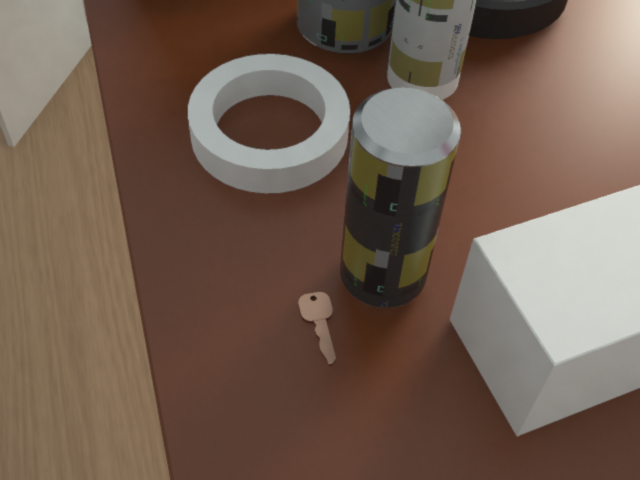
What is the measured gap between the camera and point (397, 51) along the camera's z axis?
588 millimetres

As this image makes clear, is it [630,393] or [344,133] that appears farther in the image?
[344,133]

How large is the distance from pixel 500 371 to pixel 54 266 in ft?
4.328

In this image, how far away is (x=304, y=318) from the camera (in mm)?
493

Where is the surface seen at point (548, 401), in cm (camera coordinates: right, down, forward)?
(11.7, 8.2, 43.0)

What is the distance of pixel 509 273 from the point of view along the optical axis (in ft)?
1.382

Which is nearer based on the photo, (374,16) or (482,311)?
(482,311)

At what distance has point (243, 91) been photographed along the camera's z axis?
598 mm

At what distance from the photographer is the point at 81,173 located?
1.764 metres

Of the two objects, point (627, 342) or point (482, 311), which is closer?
point (627, 342)

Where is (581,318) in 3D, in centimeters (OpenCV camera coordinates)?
(12.6, 3.8, 40.7)

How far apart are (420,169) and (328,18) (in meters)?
0.246

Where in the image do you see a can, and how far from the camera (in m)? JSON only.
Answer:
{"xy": [395, 193], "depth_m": 0.414}

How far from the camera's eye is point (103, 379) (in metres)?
1.481

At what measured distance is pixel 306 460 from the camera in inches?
17.50

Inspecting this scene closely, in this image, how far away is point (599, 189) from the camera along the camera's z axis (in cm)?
56.4

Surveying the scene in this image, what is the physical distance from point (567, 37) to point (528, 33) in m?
0.033

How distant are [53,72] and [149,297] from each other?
150.7cm
